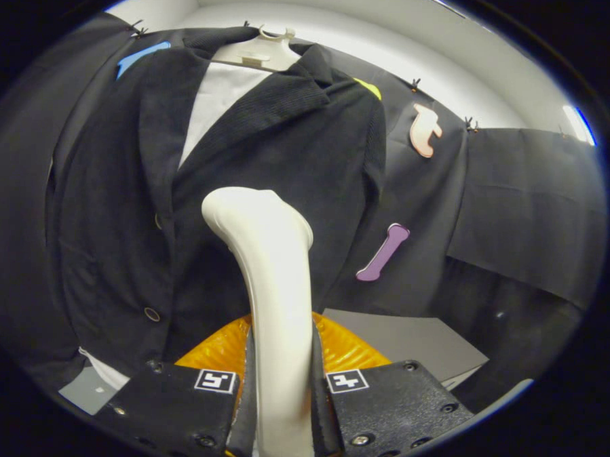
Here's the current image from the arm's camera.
**Find a garment steamer. Give the pixel, then the depth in millimeters.**
270,279, 112 millimeters

**Give me the range from the camera to the dark jacket at 254,156. Give it in millimeters. Leave out the unit.**
207

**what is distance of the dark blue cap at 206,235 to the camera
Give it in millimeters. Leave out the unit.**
Not in the image

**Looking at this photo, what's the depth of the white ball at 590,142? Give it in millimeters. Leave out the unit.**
Not in the image

